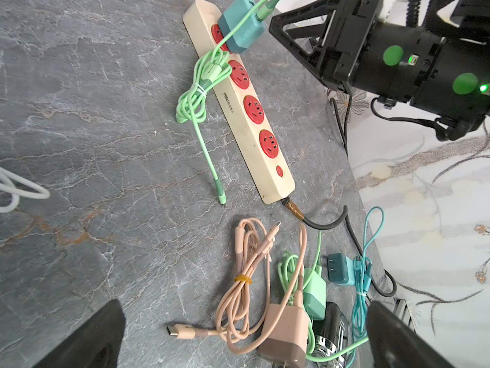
1. Is the gripper's aim off the beige power strip by no more than 4 cm? (yes/no)
no
2. What's the z-distance of the beige power strip from the camera?
27.7 cm, roughly.
